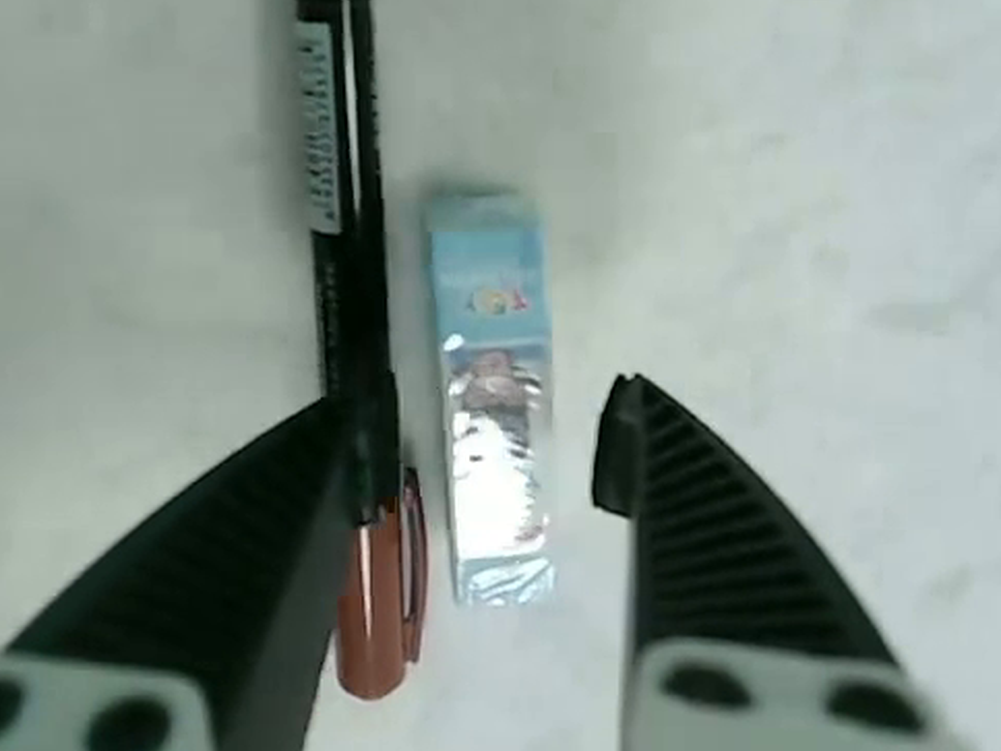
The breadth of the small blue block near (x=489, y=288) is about 0.7in.
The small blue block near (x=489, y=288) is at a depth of 5.5in.
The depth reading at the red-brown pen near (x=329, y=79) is 5.2in.
